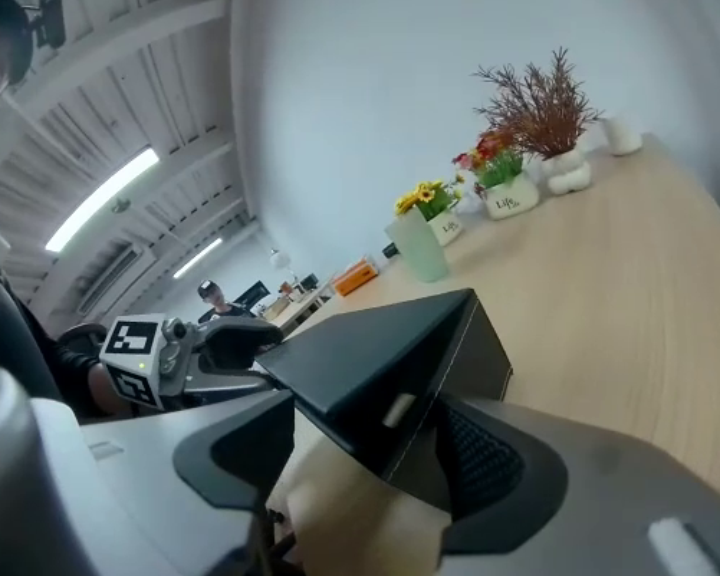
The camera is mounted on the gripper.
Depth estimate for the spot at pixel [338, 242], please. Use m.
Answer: ~2.206 m
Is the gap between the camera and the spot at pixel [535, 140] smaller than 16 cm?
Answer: no
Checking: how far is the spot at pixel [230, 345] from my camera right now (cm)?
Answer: ~26.2 cm
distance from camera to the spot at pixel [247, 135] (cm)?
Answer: ~202.5 cm
